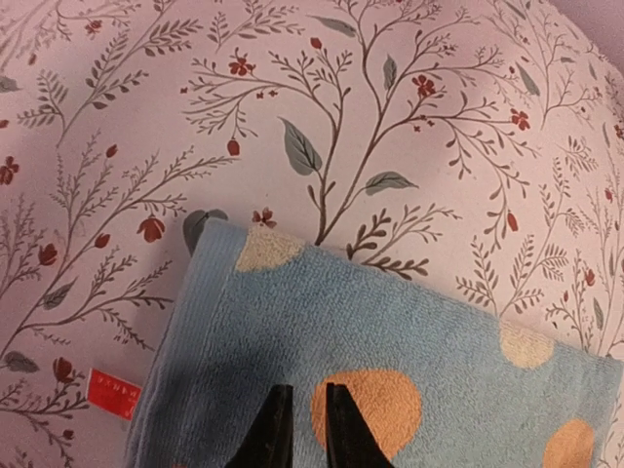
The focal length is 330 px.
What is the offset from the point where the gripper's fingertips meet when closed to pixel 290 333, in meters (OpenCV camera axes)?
(-0.007, -0.015, 0.019)

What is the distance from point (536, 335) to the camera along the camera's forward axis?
12.8 cm

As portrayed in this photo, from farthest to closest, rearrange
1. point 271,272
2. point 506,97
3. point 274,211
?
point 506,97 > point 274,211 > point 271,272

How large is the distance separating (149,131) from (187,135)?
2.0cm

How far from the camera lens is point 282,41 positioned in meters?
0.17

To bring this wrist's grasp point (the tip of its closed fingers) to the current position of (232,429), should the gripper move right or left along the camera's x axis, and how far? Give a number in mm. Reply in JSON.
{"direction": "left", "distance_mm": 27}

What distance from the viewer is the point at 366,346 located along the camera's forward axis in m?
0.12

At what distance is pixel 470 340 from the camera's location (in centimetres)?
12.2

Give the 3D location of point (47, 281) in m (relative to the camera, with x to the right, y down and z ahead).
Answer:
(-0.120, 0.024, 0.118)

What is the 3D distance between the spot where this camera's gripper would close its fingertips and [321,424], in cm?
2.6

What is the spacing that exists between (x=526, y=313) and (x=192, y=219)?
0.570ft

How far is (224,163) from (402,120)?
0.311 feet

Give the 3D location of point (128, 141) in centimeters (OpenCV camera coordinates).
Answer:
(-8.8, -4.2, 14.1)

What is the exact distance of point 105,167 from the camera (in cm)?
13.7

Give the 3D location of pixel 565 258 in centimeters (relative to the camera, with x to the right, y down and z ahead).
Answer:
(15.7, 1.8, 16.2)

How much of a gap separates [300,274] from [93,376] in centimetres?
10.0

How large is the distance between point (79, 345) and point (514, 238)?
0.22 metres

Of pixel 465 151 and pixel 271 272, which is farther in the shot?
pixel 465 151

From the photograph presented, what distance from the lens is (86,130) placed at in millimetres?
140

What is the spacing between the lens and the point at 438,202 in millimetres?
157

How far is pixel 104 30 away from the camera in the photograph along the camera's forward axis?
0.16 metres

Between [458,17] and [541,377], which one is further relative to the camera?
[458,17]

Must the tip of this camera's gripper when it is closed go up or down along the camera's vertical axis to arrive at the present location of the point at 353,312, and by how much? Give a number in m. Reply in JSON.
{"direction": "up", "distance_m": 0.022}

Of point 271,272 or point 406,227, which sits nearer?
point 271,272

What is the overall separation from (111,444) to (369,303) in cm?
12.6

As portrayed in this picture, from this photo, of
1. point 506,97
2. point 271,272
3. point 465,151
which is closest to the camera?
point 271,272

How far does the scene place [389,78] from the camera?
174mm
